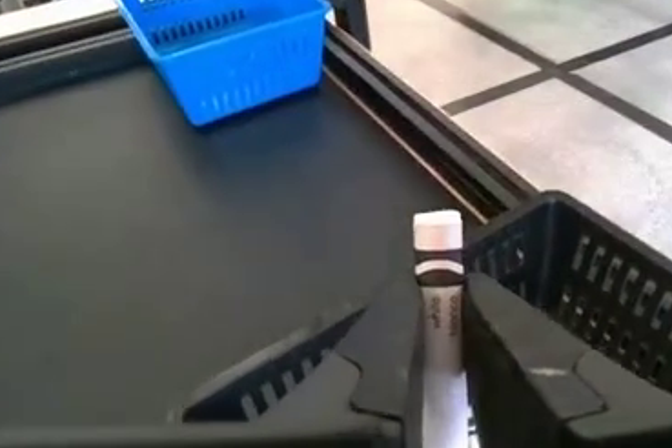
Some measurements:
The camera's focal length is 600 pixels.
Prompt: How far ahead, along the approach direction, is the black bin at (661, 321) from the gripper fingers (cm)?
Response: About 7.7cm.

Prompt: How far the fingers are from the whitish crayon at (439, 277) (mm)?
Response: About 10mm.

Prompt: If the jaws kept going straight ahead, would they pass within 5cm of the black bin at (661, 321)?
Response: No.

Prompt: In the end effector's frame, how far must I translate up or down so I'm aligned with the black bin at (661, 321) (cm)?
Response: Down by 4.8cm.

